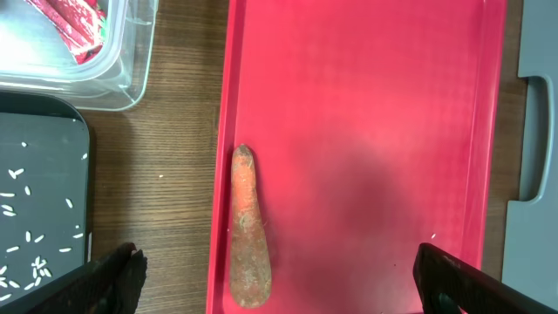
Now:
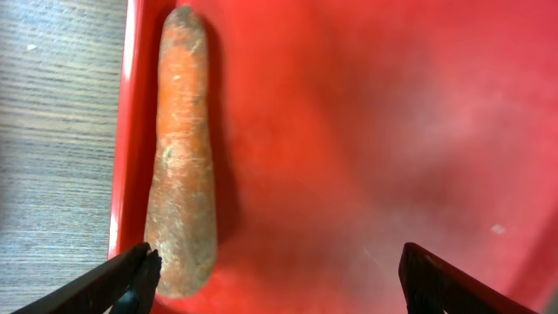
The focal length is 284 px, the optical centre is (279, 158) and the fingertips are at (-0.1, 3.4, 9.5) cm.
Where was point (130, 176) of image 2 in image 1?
[216, 238]
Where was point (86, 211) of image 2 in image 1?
[186, 268]
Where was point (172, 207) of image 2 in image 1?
[249, 249]
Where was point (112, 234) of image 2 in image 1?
[209, 275]
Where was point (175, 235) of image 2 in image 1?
[253, 265]
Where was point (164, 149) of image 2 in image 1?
[240, 218]
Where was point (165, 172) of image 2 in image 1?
[242, 230]
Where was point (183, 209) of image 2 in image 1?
[255, 249]
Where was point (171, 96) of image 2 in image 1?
[242, 189]
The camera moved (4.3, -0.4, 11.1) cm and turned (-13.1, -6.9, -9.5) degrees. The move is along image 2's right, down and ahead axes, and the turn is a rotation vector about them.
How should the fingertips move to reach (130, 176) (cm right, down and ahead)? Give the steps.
Same point in image 1: (216, 238)
Lens distortion: small
With the camera's turn undone = (216, 238) rotated by (13.1, 6.9, 9.5) degrees = (246, 162)
Disparity in x = 246 - 130 = 116 px
Pixels from centre = 246 - 279 = -33 px
Depth = (focal length * move right - pixels from centre * move ahead) / disparity = (284 * 4.3 - (-33) * 11.1) / 116 = (1221.2 - (-366.3)) / 116 = 1587.5 / 116 = 13.7 cm
Right of the camera = (x - centre x) * depth / focal length = (130 - 279) * 13.7 / 284 = -7.2 cm
Down from the camera = (y - centre y) * depth / focal length = (176 - 158) * 13.7 / 284 = 0.9 cm
From the fingertips = (right, down, depth) - fingertips = (-7.2, 0.9, 13.7) - (-0.1, 3.4, 9.5) = (-7.1, -2.5, 4.2) cm
Between the fingers? no
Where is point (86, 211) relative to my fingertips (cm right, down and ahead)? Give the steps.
Same point in image 1: (186, 268)
Lens distortion: small
With the camera's turn undone = (186, 268) rotated by (13.1, 6.9, 9.5) degrees = (216, 184)
Disparity in x = 216 - 86 = 130 px
Pixels from centre = 216 - 279 = -63 px
Depth = (focal length * move right - pixels from centre * move ahead) / disparity = (284 * 4.3 - (-63) * 11.1) / 130 = (1221.2 - (-699.3)) / 130 = 1920.5 / 130 = 14.8 cm
Right of the camera = (x - centre x) * depth / focal length = (86 - 279) * 14.8 / 284 = -10.1 cm
Down from the camera = (y - centre y) * depth / focal length = (211 - 158) * 14.8 / 284 = 2.8 cm
From the fingertips = (right, down, depth) - fingertips = (-10.1, 2.8, 14.8) - (-0.1, 3.4, 9.5) = (-10.0, -0.6, 5.3) cm
Between the fingers? no
